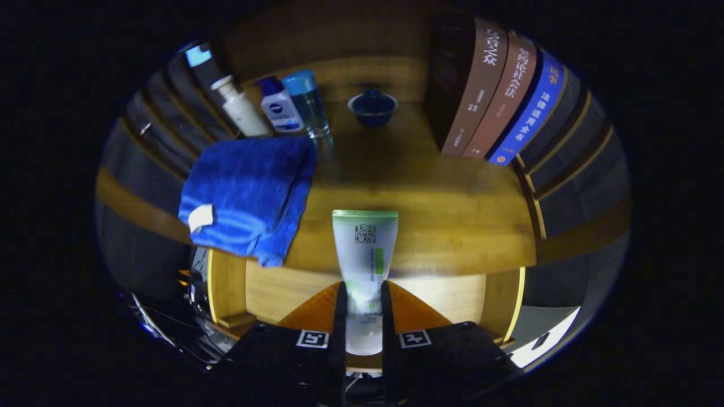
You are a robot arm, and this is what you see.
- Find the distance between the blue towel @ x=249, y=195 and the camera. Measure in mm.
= 170
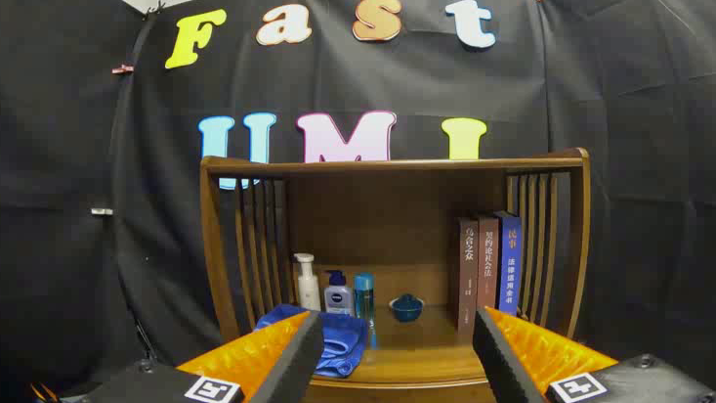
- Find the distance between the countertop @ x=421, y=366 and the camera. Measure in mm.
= 465
